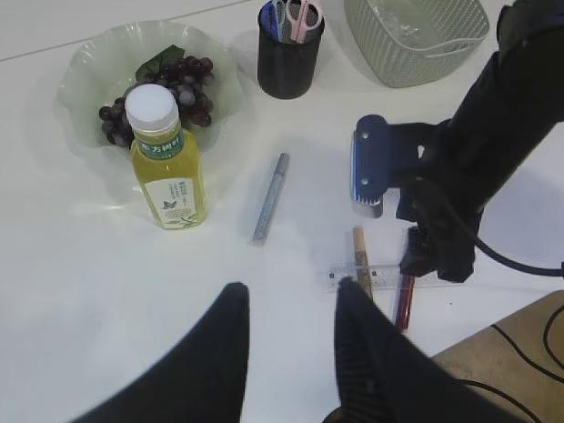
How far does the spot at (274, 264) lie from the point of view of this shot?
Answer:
It's about 525 mm away.
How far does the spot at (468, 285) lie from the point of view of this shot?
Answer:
It's about 535 mm away.
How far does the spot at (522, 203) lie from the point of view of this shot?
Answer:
It's about 586 mm away.
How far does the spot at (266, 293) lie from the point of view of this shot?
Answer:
It's about 510 mm away.
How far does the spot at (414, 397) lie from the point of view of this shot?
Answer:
It's about 70 mm away.
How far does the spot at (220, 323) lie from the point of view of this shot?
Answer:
It's about 95 mm away.
